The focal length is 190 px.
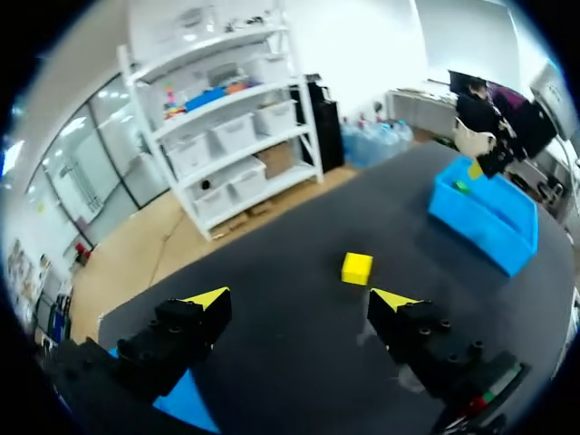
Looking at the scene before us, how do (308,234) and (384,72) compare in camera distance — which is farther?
(384,72)

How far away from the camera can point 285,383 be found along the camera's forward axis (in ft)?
0.526

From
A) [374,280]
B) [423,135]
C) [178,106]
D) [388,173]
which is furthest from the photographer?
[423,135]

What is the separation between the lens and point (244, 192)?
1454 millimetres

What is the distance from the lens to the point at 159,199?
93.06 inches

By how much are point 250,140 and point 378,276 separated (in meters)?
1.302

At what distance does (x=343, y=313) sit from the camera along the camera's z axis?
8.52 inches

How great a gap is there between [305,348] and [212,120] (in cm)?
175.5

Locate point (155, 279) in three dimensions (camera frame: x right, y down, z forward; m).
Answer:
(-1.258, 0.509, 1.271)

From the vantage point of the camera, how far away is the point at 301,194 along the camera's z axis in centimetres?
168.5

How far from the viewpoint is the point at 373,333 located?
7.35 inches

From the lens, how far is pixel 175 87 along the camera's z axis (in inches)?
41.11

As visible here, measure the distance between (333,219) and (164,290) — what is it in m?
0.353

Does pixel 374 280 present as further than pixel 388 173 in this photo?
No

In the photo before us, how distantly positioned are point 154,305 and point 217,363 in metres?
0.186

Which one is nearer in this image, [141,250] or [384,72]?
[141,250]

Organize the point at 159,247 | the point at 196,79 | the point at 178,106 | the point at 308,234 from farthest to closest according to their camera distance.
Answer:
1. the point at 159,247
2. the point at 196,79
3. the point at 178,106
4. the point at 308,234

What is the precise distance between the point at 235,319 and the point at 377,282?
0.204 m

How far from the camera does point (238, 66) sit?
108.6cm

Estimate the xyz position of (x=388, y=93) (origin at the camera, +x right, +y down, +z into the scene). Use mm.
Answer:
(1176, -1681, 1893)

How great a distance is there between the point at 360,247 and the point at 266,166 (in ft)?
4.750

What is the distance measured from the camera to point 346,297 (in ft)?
0.757

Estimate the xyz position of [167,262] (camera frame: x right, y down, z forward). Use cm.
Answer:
(-118.8, 36.8, 139.9)
